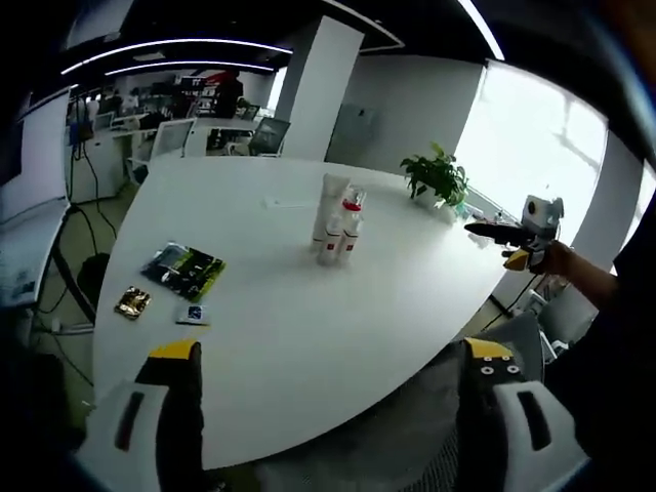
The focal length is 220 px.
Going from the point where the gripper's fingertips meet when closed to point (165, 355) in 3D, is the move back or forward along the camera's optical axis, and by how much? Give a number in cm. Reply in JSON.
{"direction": "back", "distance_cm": 5.6}

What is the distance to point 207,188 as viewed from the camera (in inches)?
25.26

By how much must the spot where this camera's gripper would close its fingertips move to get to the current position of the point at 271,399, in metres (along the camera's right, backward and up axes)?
(-0.078, -0.101, -0.152)

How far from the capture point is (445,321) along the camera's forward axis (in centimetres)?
43.0

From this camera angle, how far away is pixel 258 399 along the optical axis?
0.22 m

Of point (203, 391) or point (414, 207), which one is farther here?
point (414, 207)

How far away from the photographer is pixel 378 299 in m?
0.44

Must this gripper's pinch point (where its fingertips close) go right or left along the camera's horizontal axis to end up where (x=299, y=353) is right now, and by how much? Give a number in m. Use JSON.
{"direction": "left", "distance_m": 0.046}

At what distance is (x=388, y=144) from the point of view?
2.88 m

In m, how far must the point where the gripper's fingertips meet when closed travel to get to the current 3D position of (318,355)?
0.21

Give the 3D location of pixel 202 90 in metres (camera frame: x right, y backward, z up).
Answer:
(-2.866, -3.205, 3.439)

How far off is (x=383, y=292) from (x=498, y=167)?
2.42 m

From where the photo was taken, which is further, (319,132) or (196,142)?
(319,132)

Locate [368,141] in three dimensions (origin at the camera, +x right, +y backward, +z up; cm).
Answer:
(59.2, -317.2, 167.8)

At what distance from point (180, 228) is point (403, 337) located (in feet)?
1.83

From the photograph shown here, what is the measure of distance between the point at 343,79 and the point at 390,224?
9.268 feet

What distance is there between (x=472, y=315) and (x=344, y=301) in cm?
36.5

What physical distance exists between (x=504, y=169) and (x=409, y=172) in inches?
65.66

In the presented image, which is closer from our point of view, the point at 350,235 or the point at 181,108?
the point at 350,235

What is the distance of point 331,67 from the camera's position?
7.267 feet

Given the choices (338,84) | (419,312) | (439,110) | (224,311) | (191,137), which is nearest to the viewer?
(224,311)

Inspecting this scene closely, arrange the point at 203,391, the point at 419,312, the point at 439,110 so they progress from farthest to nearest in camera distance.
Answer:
the point at 439,110
the point at 419,312
the point at 203,391

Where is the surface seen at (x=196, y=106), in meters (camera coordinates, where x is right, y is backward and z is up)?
(-2.709, -3.005, 2.796)

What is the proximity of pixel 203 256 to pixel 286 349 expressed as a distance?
0.25m

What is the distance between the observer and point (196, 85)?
3.05 meters

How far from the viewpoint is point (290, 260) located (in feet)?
1.53

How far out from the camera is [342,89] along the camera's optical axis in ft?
8.29
